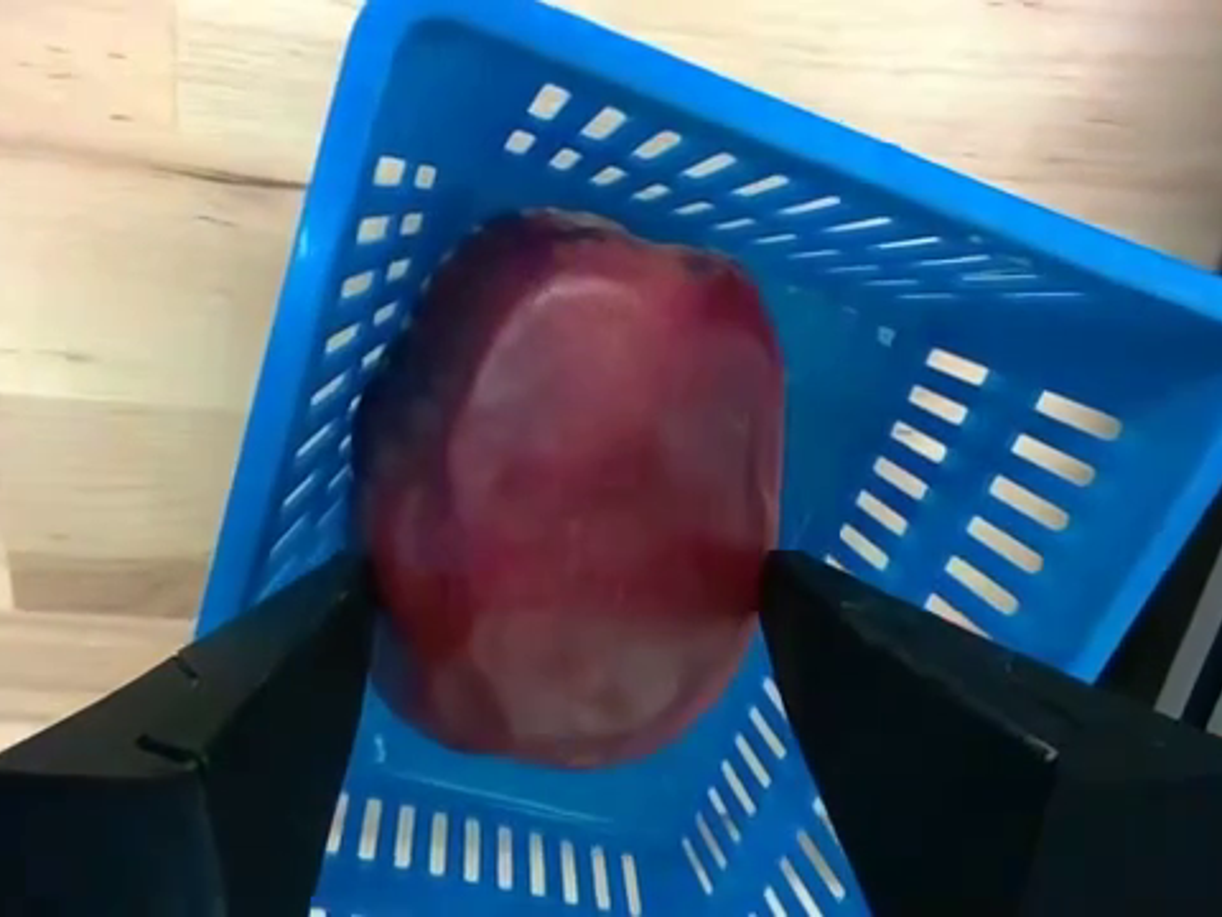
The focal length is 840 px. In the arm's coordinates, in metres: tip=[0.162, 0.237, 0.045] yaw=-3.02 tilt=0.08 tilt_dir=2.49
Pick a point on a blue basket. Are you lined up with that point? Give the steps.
Blue basket: pixel (999, 436)
Going straight down, the gripper lands at: (587, 603)
Gap right in the picture ≈ 0.081 m
Gap up in the picture ≈ 0.005 m
Picture right, in the arm's axes = (cos(yaw), sin(yaw)) = (cos(-3.02), sin(-3.02)) = (-0.993, -0.121)
Picture up, in the arm's axes = (-sin(yaw), cos(yaw)) = (0.121, -0.993)
Move = gap right × picture right + gap up × picture up = 0.081 × (-0.993, -0.121) + 0.005 × (0.121, -0.993) = (-0.080, -0.015) m
New position = tip + move = (0.162, 0.237) + (-0.080, -0.015) = (0.082, 0.222) m
Length of the move = √((-0.080)² + (-0.015)²) = 0.081 m
Lined up (within 0.02 m)? 0.081 ≥ 0.02, so no
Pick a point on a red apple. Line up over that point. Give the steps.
Red apple: pixel (576, 485)
Going straight down, the gripper lands at: (587, 603)
Gap right in the picture ≈ -0.003 m
Gap up in the picture ≈ 0.019 m
Picture right, in the arm's axes = (cos(yaw), sin(yaw)) = (cos(-3.02), sin(-3.02)) = (-0.993, -0.121)
Picture up, in the arm's axes = (-sin(yaw), cos(yaw)) = (0.121, -0.993)
Move = gap right × picture right + gap up × picture up = -0.003 × (-0.993, -0.121) + 0.019 × (0.121, -0.993) = (0.005, -0.019) m
New position = tip + move = (0.162, 0.237) + (0.005, -0.019) = (0.167, 0.218) m
Length of the move = √(0.005² + (-0.019)²) = 0.01965 m
Lined up before the move (within 0.02 m)? 0.01965 < 0.02, so yes
